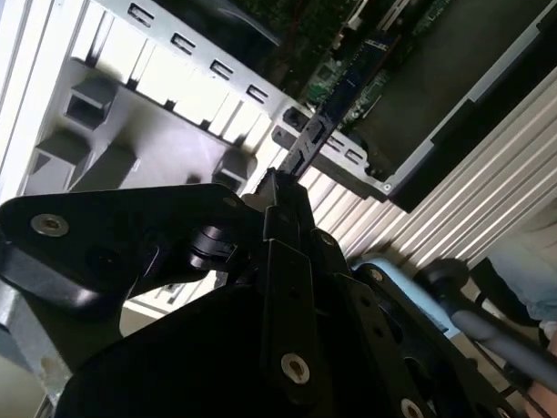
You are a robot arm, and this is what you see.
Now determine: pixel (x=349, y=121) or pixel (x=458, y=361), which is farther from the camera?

Pixel (x=349, y=121).

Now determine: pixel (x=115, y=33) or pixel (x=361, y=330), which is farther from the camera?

Pixel (x=115, y=33).

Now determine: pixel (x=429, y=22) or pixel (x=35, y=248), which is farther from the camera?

Pixel (x=429, y=22).

